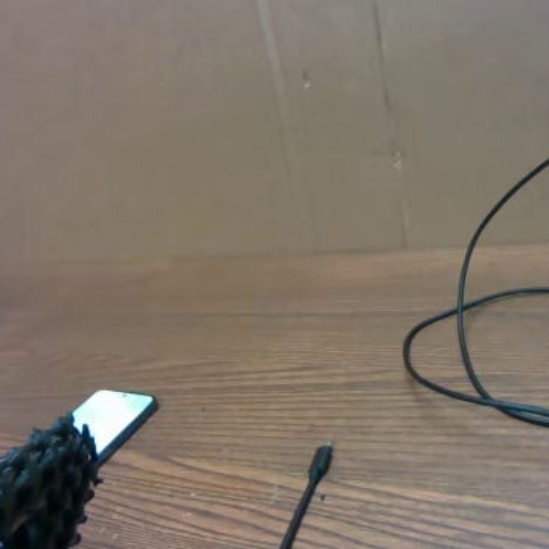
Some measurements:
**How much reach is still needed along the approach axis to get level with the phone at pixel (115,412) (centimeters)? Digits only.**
26.9

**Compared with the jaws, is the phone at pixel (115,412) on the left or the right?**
left

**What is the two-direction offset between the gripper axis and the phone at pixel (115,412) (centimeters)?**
20.5 left, then 22.0 down

